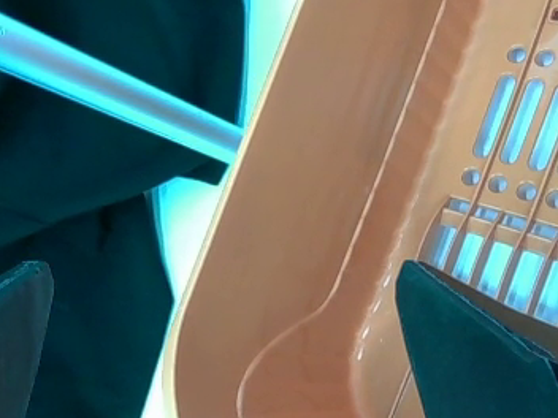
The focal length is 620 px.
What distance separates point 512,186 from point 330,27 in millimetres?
141

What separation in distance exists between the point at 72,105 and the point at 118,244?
0.137 m

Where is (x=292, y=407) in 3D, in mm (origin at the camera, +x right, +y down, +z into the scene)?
(6, 102, 323)

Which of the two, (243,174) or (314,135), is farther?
(314,135)

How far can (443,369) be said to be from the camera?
0.123 meters

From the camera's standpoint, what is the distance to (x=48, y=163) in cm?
39.3

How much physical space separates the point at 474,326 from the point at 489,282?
0.848 feet

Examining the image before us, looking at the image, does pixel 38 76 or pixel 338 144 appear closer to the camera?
pixel 38 76

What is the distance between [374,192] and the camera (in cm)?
36.0

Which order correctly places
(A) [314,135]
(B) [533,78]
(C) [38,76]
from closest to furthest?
(C) [38,76] < (A) [314,135] < (B) [533,78]

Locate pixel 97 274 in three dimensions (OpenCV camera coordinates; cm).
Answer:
(-14.1, 5.1, 47.4)

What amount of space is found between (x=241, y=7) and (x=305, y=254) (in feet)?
0.877

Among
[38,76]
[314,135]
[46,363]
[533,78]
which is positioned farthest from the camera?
[46,363]

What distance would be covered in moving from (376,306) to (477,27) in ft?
0.591

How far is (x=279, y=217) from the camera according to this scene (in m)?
0.303

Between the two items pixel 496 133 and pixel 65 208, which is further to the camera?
pixel 65 208

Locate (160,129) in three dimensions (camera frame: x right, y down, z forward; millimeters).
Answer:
(-66, -45, 341)

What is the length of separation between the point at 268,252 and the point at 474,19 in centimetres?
20.1

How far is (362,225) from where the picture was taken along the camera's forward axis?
0.360m

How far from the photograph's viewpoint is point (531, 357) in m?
0.090

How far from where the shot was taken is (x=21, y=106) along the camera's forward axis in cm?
37.1

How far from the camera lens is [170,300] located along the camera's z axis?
0.499 metres

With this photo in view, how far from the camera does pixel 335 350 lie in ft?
1.193
